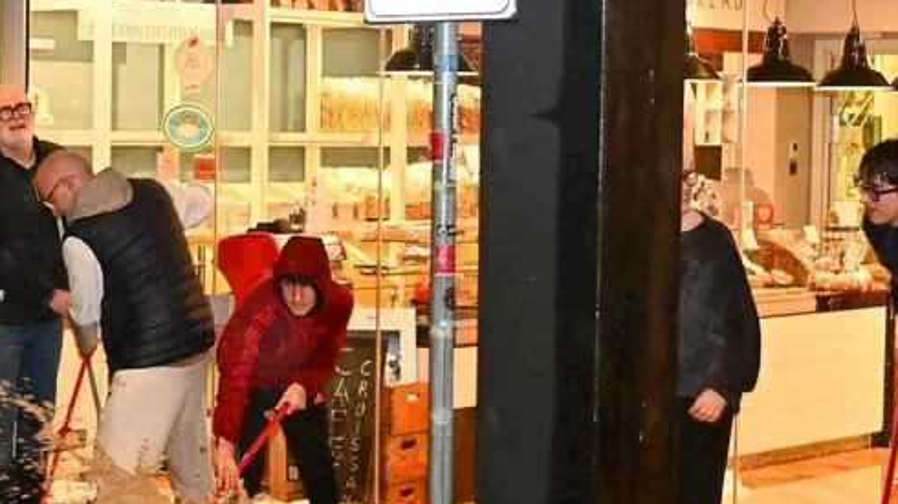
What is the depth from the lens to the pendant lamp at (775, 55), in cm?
954.7
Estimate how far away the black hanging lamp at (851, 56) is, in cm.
926.6
